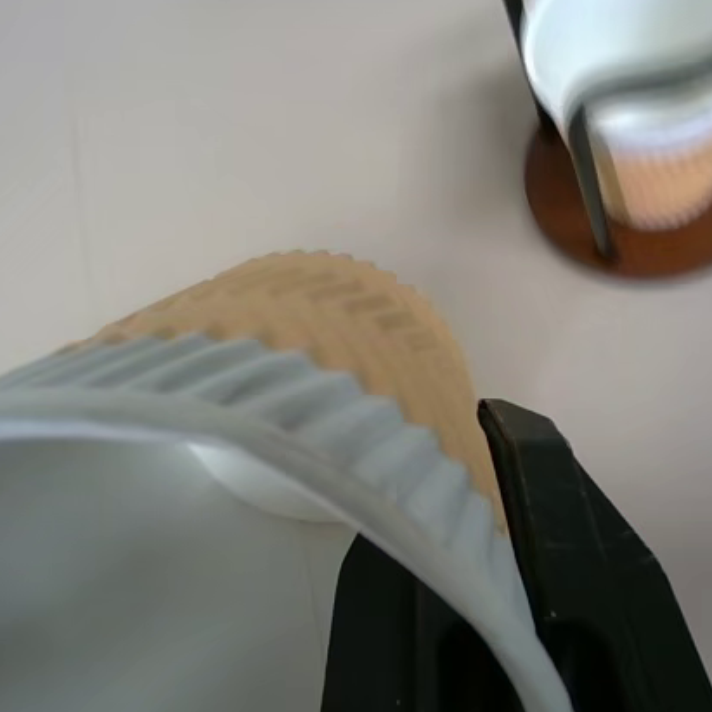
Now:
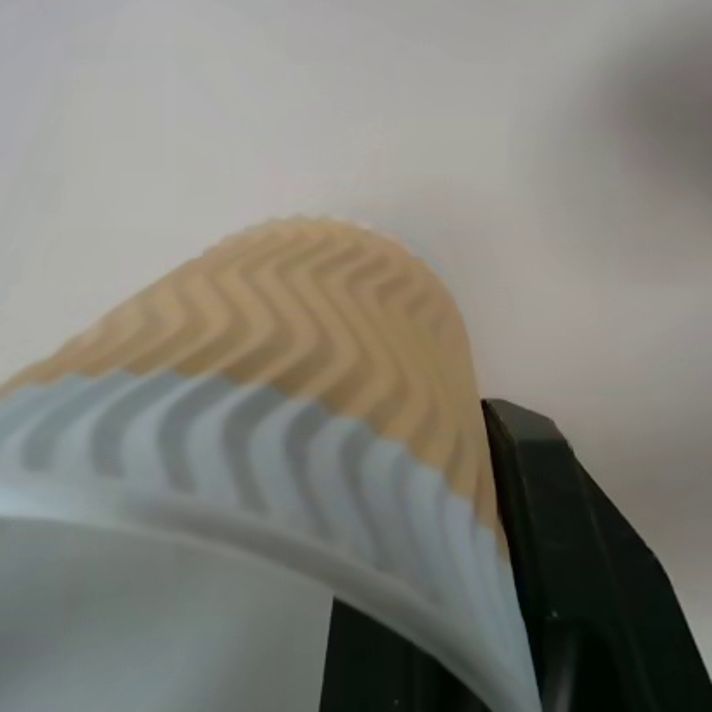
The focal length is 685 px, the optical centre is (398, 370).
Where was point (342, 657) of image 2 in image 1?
on the gripper
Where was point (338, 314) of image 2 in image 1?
moved
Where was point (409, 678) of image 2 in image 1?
on the gripper
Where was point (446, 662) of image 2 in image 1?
on the gripper
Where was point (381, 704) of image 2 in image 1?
on the gripper
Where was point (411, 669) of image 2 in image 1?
on the gripper
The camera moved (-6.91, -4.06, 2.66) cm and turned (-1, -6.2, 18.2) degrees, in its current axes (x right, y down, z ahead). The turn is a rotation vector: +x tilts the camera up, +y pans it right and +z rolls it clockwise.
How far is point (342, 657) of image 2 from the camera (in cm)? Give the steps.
Same point in image 1: it moves with the camera, so can't triangulate
Depth: about 6.0 cm
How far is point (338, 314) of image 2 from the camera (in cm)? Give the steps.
Same point in image 1: it moved, so can't triangulate
Depth: about 7.5 cm
